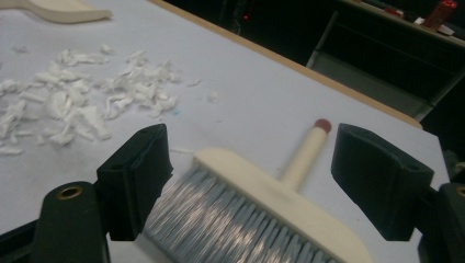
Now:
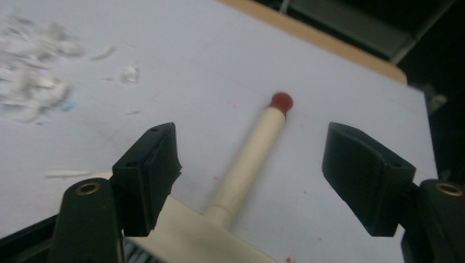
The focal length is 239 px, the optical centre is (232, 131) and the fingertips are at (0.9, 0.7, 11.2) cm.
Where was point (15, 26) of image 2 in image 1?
[141, 62]
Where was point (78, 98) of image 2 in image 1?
[182, 108]
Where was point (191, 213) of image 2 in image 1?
[270, 177]
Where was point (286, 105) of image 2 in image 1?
[327, 128]
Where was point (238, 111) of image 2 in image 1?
[291, 128]
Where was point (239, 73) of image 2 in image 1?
[288, 105]
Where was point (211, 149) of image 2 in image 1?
[273, 150]
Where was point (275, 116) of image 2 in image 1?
[320, 133]
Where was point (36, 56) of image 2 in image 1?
[157, 80]
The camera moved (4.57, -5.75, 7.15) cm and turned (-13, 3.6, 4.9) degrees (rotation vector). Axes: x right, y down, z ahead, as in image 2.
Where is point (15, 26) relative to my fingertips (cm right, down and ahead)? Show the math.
In image 1: (141, 62)
Lens distortion: small
Corrected for the turn = (141, 62) rotated by (13, -3.6, -4.9) degrees = (105, 5)
Shift in x = 105 − 15 = 90 px
Pixels from centre = 105 − 232 = -127 px
Depth = (focal length × move right − pixels from centre × move ahead) / shift = (239 × 4.57 − (-127) × 7.15) / 90 = (1092.23 − (-908.05)) / 90 = 2000.28 / 90 = 22.2 cm
Right of the camera = (x − centre x) × depth / focal length = (15 − 232) × 22.2 / 239 = -20.2 cm
Down from the camera = (y − centre y) × depth / focal length = (26 − 131) × 22.2 / 239 = -9.8 cm
Offset = (right, down, depth) − fingertips = (-20.2, -9.8, 22.2) − (0.9, 0.7, 11.2) = (-21.1, -10.5, 11.0) cm
Would closing now pinch that exact spot? no
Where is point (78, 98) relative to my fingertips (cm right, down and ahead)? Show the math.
In image 1: (182, 108)
Lens distortion: small
Corrected for the turn = (182, 108) rotated by (13, -3.6, -4.9) degrees = (159, 56)
Shift in x = 159 − 78 = 81 px
Pixels from centre = 159 − 232 = -73 px
Depth = (focal length × move right − pixels from centre × move ahead) / shift = (239 × 4.57 − (-73) × 7.15) / 81 = (1092.23 − (-521.95)) / 81 = 1614.18 / 81 = 19.9 cm
Right of the camera = (x − centre x) × depth / focal length = (78 − 232) × 19.9 / 239 = -12.8 cm
Down from the camera = (y − centre y) × depth / focal length = (98 − 131) × 19.9 / 239 = -2.7 cm
Offset = (right, down, depth) − fingertips = (-12.8, -2.7, 19.9) − (0.9, 0.7, 11.2) = (-13.7, -3.4, 8.7) cm
Would closing now pinch that exact spot? no
